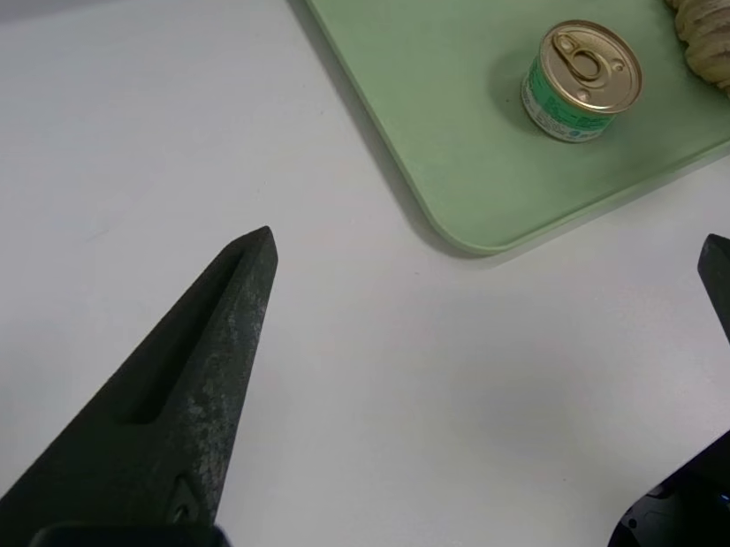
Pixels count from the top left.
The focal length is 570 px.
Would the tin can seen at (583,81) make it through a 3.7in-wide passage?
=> Yes
